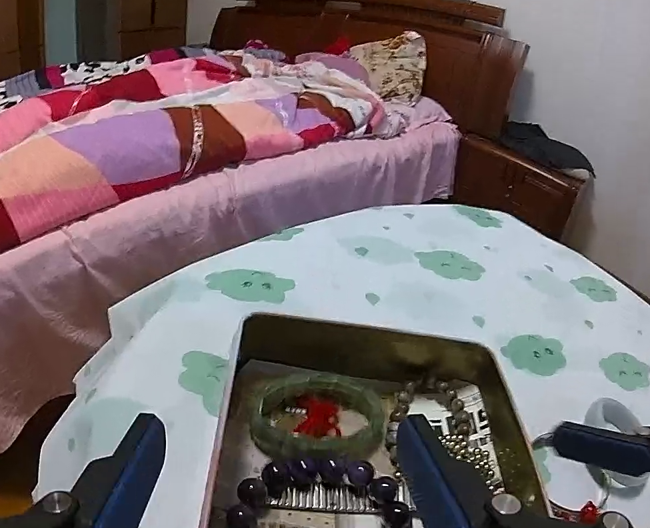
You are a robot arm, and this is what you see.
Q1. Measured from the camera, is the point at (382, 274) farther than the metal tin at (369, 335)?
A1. yep

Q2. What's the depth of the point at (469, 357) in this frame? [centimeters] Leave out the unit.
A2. 23

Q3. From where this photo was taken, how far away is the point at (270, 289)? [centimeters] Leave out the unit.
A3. 30

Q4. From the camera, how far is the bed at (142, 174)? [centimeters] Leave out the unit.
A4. 73

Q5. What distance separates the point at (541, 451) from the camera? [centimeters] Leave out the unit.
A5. 22

